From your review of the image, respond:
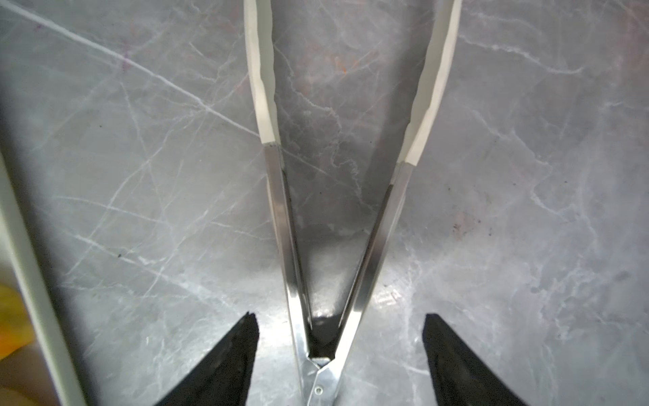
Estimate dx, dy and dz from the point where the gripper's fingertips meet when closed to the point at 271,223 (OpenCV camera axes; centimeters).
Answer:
(-3.9, -3.6, 4.0)

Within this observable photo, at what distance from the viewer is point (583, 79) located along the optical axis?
145 millimetres

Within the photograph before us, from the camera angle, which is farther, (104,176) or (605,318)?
(605,318)

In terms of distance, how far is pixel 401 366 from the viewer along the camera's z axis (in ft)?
0.480

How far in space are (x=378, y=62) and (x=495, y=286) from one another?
0.152m

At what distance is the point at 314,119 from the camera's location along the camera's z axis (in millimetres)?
133

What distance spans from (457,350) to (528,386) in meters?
0.141

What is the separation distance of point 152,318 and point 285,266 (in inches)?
3.39

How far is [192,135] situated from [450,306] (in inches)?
7.27

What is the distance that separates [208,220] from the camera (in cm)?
13.2

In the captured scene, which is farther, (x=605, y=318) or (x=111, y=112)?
(x=605, y=318)

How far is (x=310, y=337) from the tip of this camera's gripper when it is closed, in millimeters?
51

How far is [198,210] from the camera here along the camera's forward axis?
13.1 cm

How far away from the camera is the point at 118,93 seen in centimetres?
12.4

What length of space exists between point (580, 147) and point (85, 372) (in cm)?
32.9

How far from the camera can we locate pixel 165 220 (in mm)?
130

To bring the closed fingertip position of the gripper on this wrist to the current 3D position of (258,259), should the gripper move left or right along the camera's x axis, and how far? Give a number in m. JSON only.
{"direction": "left", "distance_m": 0.047}

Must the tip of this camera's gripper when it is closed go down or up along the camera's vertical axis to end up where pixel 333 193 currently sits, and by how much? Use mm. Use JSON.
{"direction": "up", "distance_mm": 53}

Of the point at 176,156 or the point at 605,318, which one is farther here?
the point at 605,318

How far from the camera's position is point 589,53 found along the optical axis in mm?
145

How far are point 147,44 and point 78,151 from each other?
67 millimetres

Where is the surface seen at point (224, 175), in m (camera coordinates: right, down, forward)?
(-0.066, -0.012, 0.131)

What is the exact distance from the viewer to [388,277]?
0.142 meters

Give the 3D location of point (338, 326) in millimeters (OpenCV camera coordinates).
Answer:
(0, 72, 135)

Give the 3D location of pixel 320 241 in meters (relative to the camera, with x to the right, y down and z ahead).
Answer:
(-0.011, 0.025, 0.138)
